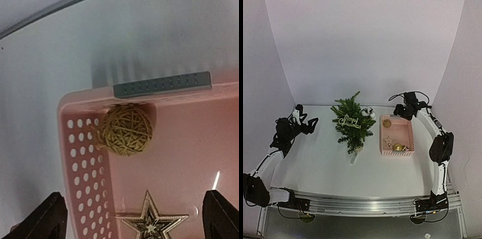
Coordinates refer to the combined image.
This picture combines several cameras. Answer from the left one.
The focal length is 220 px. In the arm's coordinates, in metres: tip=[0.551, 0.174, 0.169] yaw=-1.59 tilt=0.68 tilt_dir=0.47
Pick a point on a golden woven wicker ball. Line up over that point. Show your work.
Golden woven wicker ball: at (126, 129)
Where the gripper would land: (184, 154)
Gap right in the picture ≈ -0.049 m
Gap up in the picture ≈ 0.032 m
Picture right, in the arm's axes = (cos(yaw), sin(yaw)) = (cos(-1.59), sin(-1.59)) = (-0.019, -1.000)
Picture up, in the arm's axes = (-sin(yaw), cos(yaw)) = (1.000, -0.019)
Move = gap right × picture right + gap up × picture up = -0.049 × (-0.019, -1.000) + 0.032 × (1.000, -0.019) = (0.033, 0.048) m
New position = tip + move = (0.551, 0.174) + (0.033, 0.048) = (0.584, 0.222) m
Distance to move = √(0.033² + 0.048²) = 0.058 m
Already lined up (within 0.02 m)? 0.058 ≥ 0.02, so no
